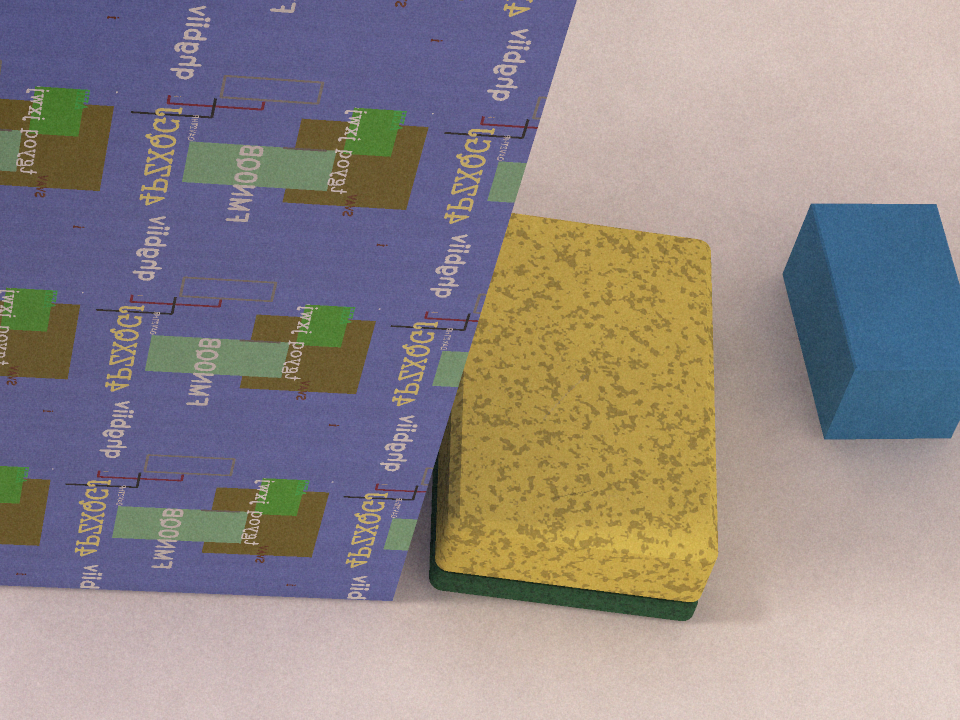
Operator: Judging from the image, how far is the sponge seen at (584,426) from the block seen at (878,320)?
(A) 0.151 m (B) 0.036 m (C) 0.306 m (D) 0.074 m
Robot: D
Operator: Need depth of the sponge seen at (584,426) from the camera.
(A) 2.111 m (B) 0.750 m (C) 1.258 m (D) 3.541 m
Robot: B
Operator: So is the block seen at (878,320) further from the camera than 0.5 m, would you say?
(A) No (B) Yes
Robot: B
Operator: Distance, the point at (351,193) to the point at (15,55)?
(A) 0.016 m (B) 0.140 m (C) 0.033 m (D) 0.068 m
Robot: D
Operator: Depth to the point at (418,474), please.
(A) 0.446 m (B) 0.709 m (C) 1.128 m (D) 0.280 m
Robot: B
Operator: If I drew a straight line from the point at (418,474) to the point at (341,254), how long would it be?
(A) 0.070 m (B) 0.136 m
Robot: A
Operator: Less than 0.3 m from the camera: is that where the point at (15,55) is?
(A) No (B) Yes
Robot: A
Operator: closer to camera: the point at (606,392) or the point at (138,290)?
(A) the point at (606,392) (B) the point at (138,290)
Robot: B
